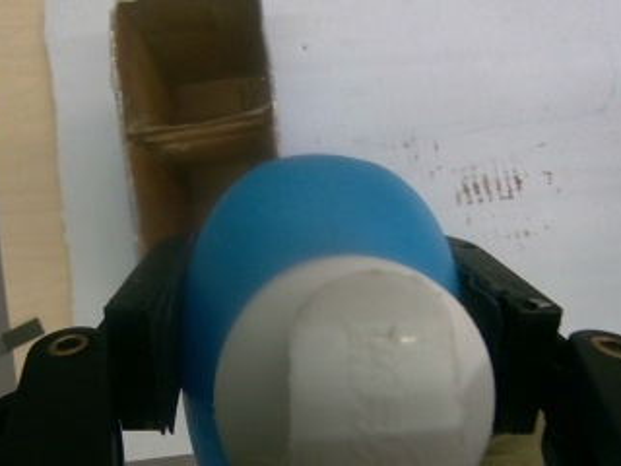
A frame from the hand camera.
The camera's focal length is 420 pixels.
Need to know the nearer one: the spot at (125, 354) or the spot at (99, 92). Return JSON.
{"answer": "spot at (125, 354)"}
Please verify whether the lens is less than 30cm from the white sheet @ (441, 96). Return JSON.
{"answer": false}
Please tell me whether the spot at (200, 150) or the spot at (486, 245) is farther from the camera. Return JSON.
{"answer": "spot at (486, 245)"}
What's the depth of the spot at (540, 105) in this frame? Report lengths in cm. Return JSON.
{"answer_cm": 47.1}
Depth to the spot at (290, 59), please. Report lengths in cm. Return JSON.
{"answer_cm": 44.9}
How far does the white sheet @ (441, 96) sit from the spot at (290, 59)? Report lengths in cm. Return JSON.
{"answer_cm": 16.6}
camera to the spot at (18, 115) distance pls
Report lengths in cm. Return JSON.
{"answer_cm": 44.3}
